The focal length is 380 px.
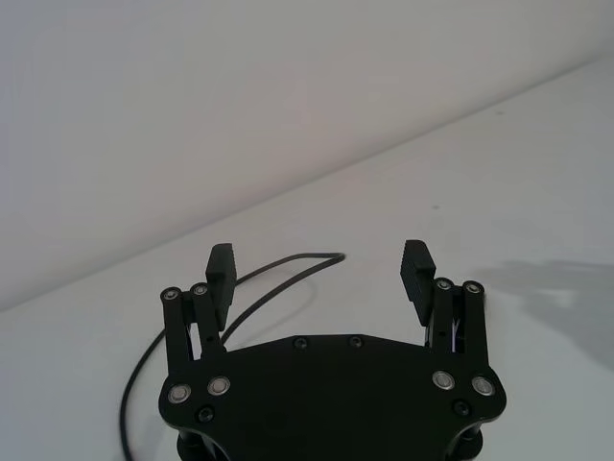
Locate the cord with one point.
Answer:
[303,275]

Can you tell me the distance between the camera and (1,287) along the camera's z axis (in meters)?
0.47
